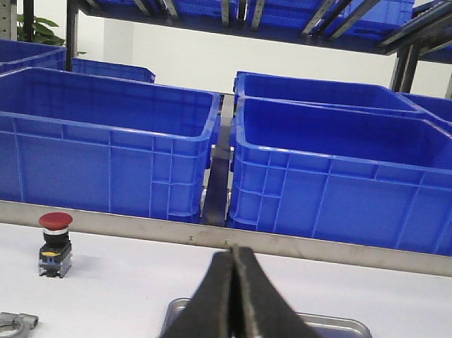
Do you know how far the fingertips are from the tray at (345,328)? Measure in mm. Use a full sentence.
The tray at (345,328) sits 386 mm from the gripper's fingertips.

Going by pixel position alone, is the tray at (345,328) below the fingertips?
Yes.

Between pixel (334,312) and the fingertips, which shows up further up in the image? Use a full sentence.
The fingertips are further up in the image.

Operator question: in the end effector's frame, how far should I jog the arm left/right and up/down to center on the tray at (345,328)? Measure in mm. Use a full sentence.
Aligning the claw with the tray at (345,328) in the gripper's frame takes 134 mm right and 255 mm down.

